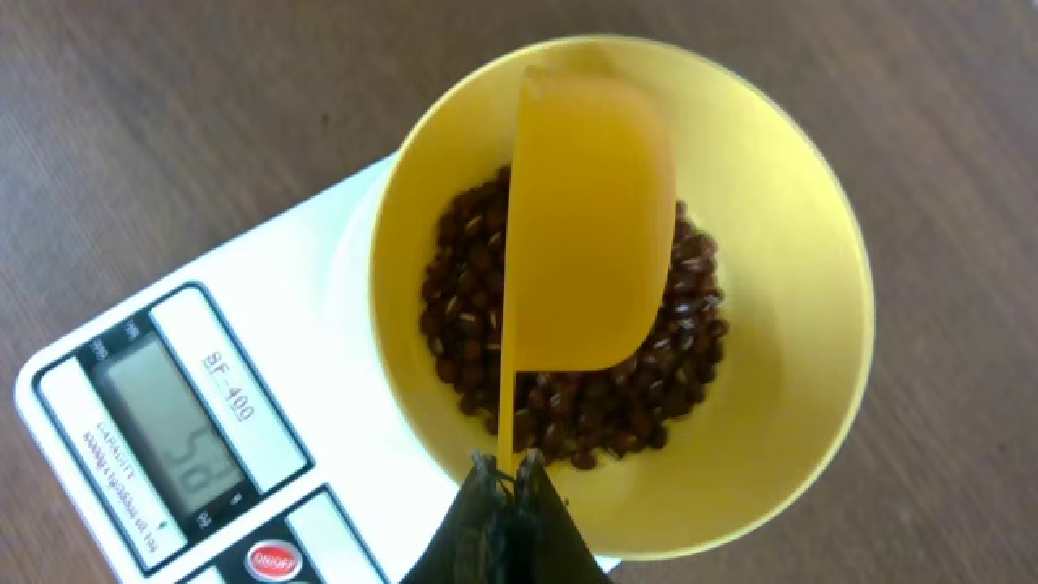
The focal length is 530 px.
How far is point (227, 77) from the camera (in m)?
0.197
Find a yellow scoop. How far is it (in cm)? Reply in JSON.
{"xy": [592, 159], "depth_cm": 10.9}
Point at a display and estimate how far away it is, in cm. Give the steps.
Pixel: (185, 456)
Edge pixels: (124, 356), (212, 499)
Span in the image = √((212 - 124)² + (499 - 356)²) = 168 px
Actual span ≈ 5.0 cm
Distance from the camera = focal length × actual span / span in the image = 530 × 5.0 / 168 = 15.8 cm
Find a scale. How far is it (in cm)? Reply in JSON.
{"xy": [247, 471], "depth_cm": 15.4}
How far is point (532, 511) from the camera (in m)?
0.071
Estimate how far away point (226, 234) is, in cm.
18.6
